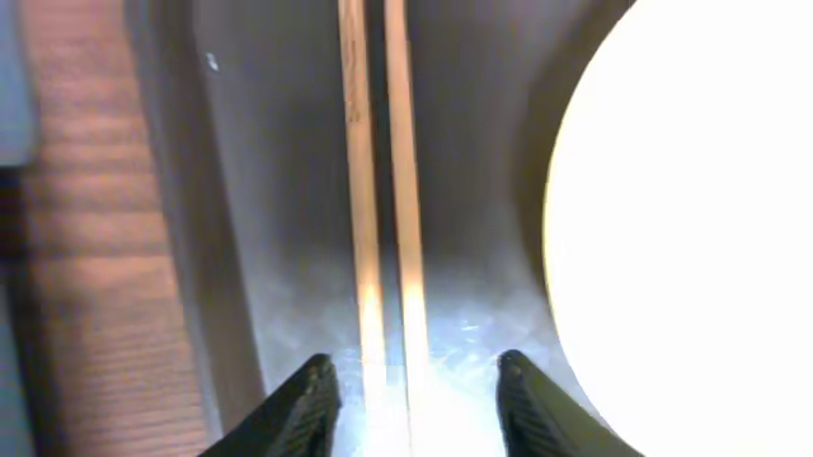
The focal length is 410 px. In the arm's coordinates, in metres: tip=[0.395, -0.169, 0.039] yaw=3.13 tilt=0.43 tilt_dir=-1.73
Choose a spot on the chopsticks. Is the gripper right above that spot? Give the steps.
Chopsticks: at (365, 192)
Going straight down, the gripper lands at: (396, 326)
Error right in the picture ~ -0.012 m
Error up in the picture ~ 0.045 m
Picture right, in the arm's axes = (cos(yaw), sin(yaw)) = (cos(3.13), sin(3.13)) = (-1.000, 0.012)
Picture up, in the arm's axes = (-sin(yaw), cos(yaw)) = (-0.012, -1.000)
Move = error right * picture right + error up * picture up = -0.012 * (-1.000, 0.012) + 0.045 * (-0.012, -1.000) = (0.011, -0.045) m
Target = tip + move = (0.395, -0.169) + (0.011, -0.045) = (0.406, -0.214) m
Length of the move = sqrt(0.011**2 + (-0.045)**2) = 0.046 m
Lined up (within 0.02 m)? 0.046 >= 0.02, so no
